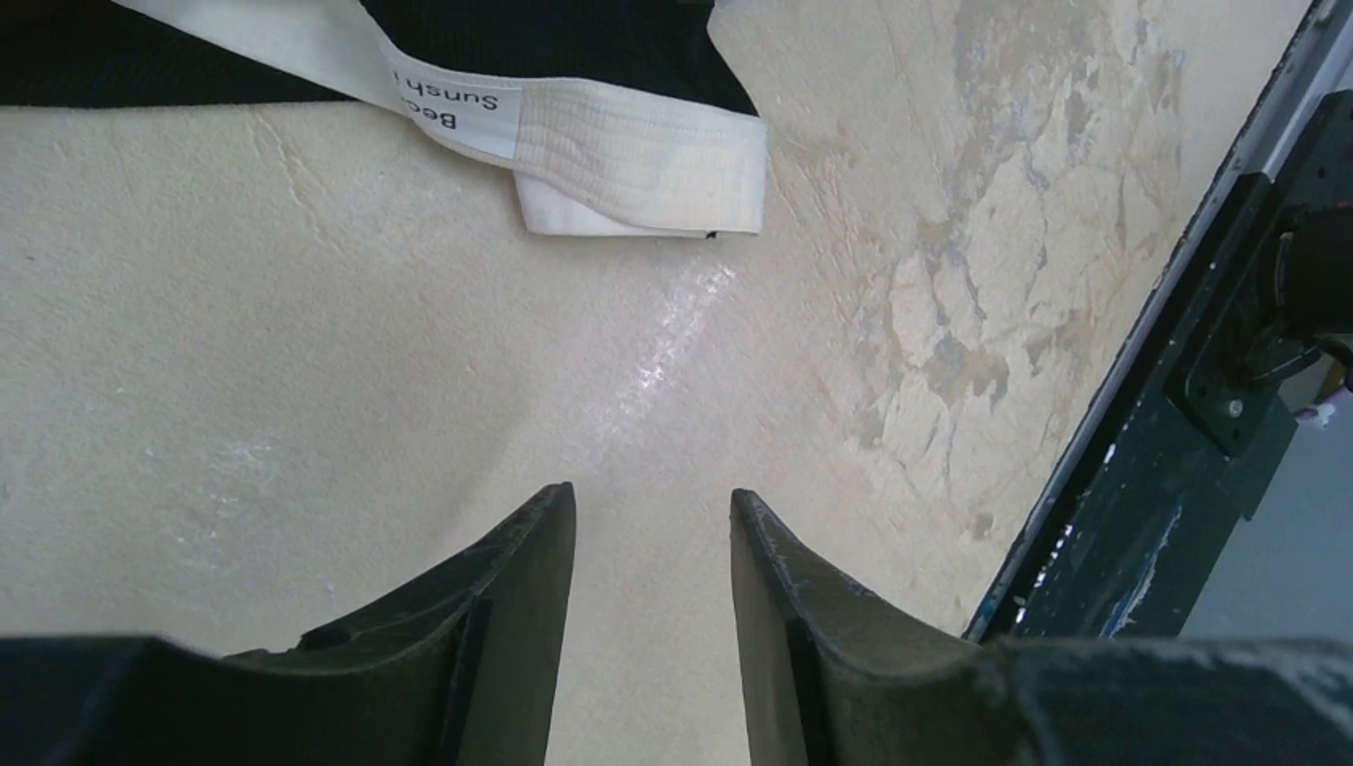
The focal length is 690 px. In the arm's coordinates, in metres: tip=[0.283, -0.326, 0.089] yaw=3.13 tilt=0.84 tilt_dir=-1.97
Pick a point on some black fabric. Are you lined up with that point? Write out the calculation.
Black fabric: pixel (632, 43)
Where the gripper would land if lowered vertically: (565, 444)
Offset right in the image: about 0.017 m
Offset up in the image: about 0.121 m
Image right, in the arm's axes = (cos(yaw), sin(yaw)) = (cos(3.13), sin(3.13)) = (-1.000, 0.012)
Image up, in the arm's axes = (-sin(yaw), cos(yaw)) = (-0.012, -1.000)
Move = offset right * image right + offset up * image up = 0.017 * (-1.000, 0.012) + 0.121 * (-0.012, -1.000) = (-0.018, -0.121) m
Target = tip + move = (0.283, -0.326) + (-0.018, -0.121) = (0.265, -0.447) m
Distance to move = sqrt((-0.018)^2 + (-0.121)^2) = 0.122 m
Lined up (within 0.02 m)? 0.122 >= 0.02, so no
